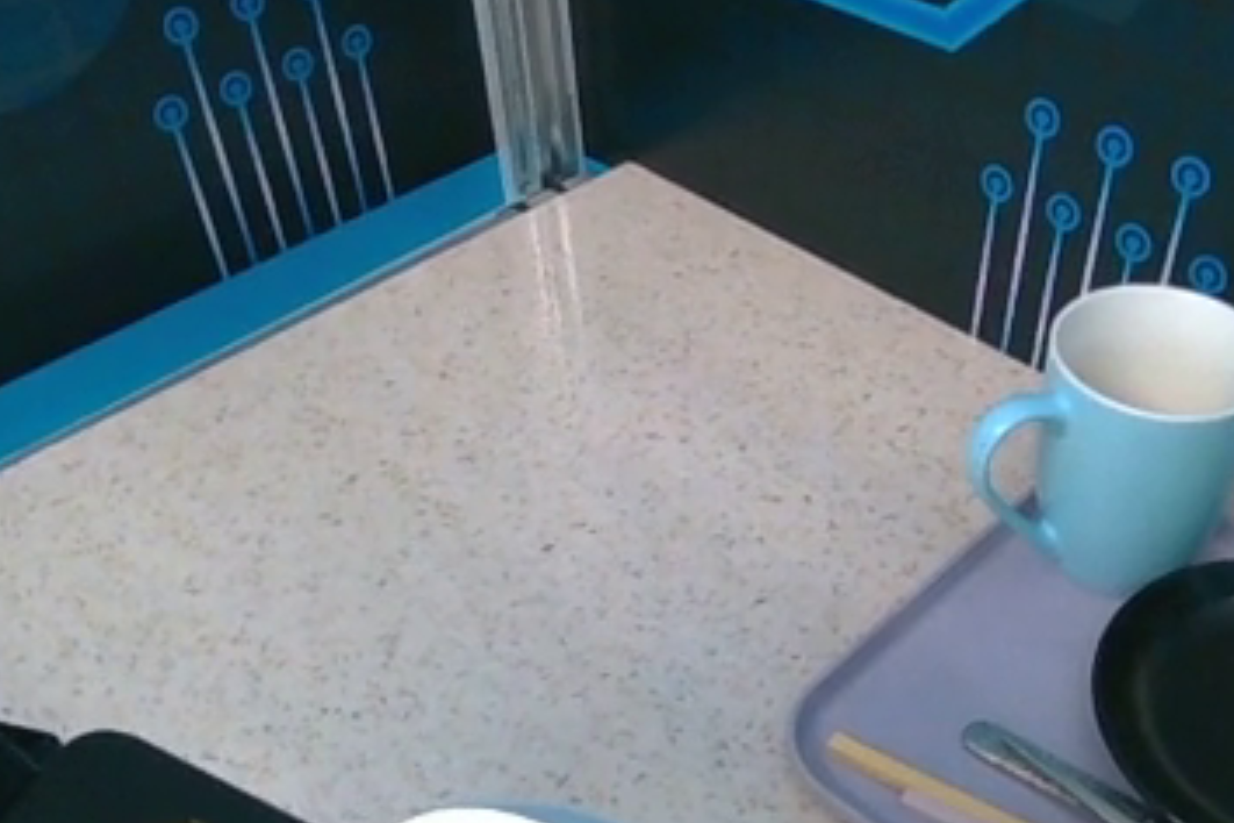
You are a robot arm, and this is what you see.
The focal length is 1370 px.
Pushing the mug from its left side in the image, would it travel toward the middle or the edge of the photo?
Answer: The edge
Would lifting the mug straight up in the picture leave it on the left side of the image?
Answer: No
